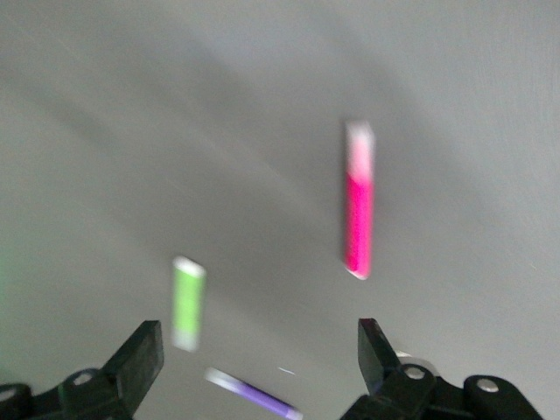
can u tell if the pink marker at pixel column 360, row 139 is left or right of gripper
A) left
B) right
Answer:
B
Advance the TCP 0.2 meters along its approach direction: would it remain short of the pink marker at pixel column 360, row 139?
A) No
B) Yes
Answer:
A
